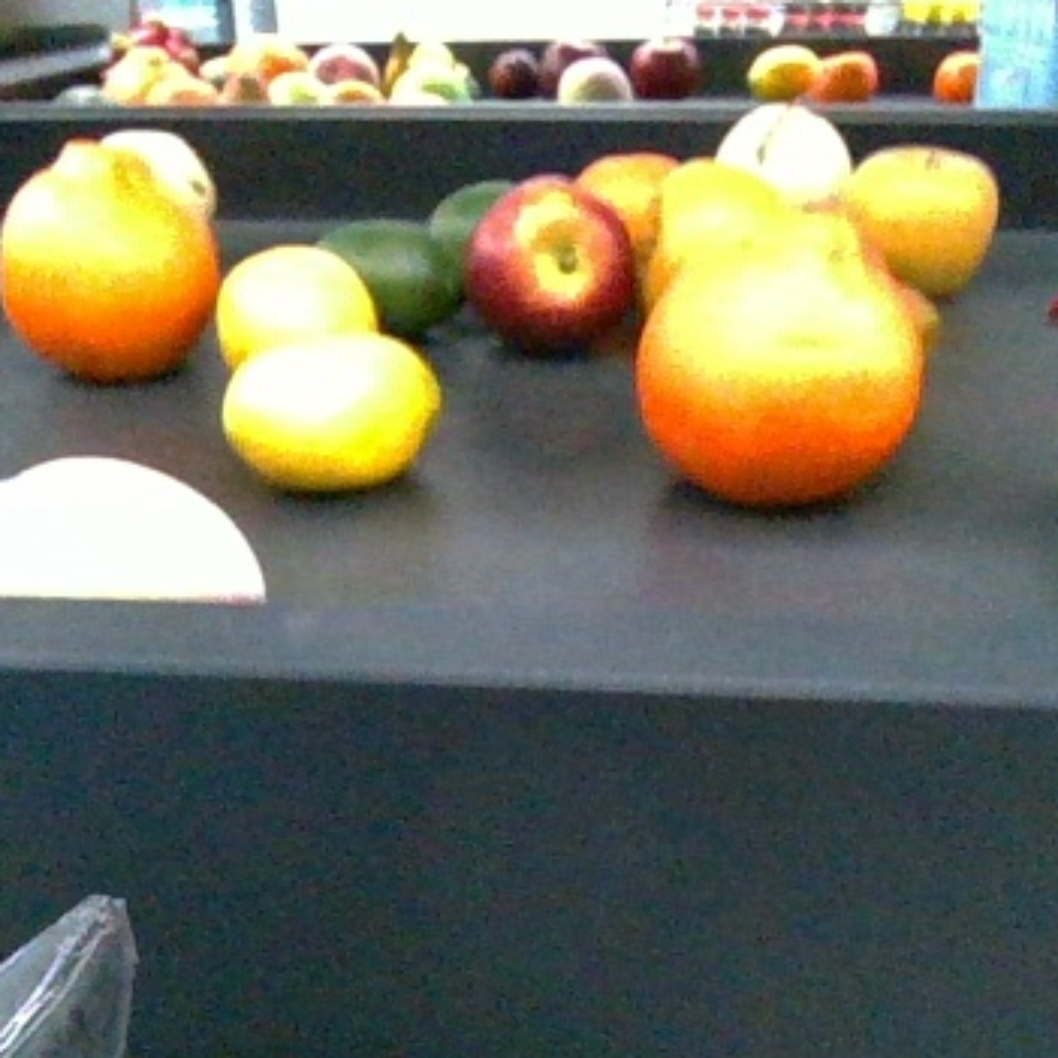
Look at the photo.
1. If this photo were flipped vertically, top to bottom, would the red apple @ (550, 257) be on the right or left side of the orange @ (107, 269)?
right
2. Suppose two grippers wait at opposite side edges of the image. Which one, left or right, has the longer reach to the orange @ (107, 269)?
right
